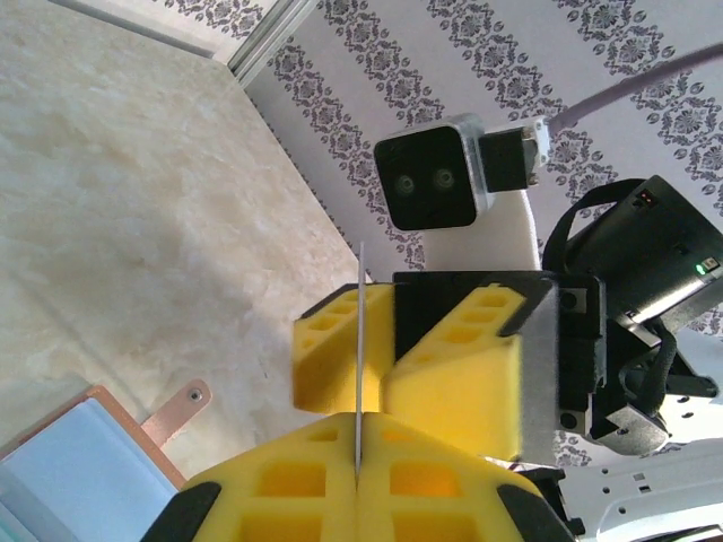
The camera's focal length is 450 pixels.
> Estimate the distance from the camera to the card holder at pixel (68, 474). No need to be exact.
10 inches
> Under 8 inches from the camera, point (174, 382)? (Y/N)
N
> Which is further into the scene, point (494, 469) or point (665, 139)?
Point (665, 139)
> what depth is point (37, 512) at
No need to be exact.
9 inches
